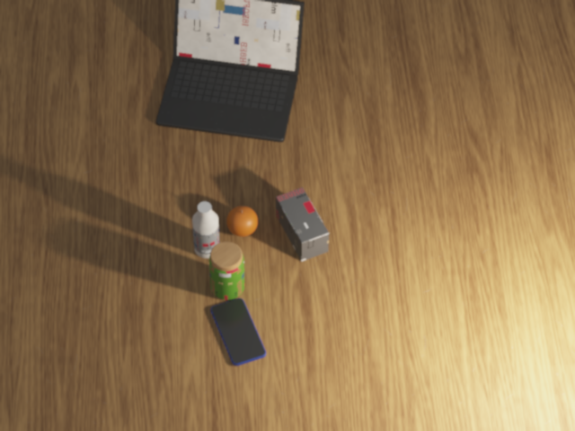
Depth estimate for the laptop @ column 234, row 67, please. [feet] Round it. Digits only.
13

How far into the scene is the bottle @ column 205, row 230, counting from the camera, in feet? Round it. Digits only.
12

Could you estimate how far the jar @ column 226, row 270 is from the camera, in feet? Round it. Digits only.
11

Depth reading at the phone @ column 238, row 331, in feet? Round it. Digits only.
11

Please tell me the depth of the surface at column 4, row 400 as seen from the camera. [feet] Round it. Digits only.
11

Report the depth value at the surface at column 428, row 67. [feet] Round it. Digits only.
13

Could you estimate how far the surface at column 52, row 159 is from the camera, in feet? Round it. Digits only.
12

